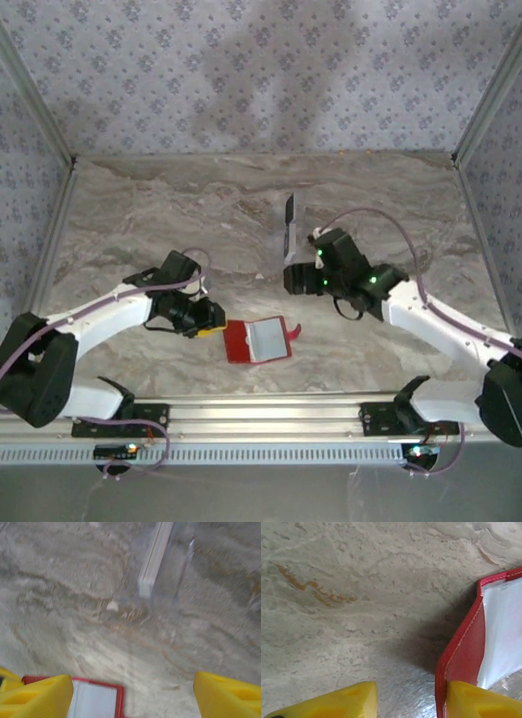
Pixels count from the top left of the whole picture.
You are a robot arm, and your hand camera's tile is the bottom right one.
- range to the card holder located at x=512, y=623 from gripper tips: 115 millimetres.
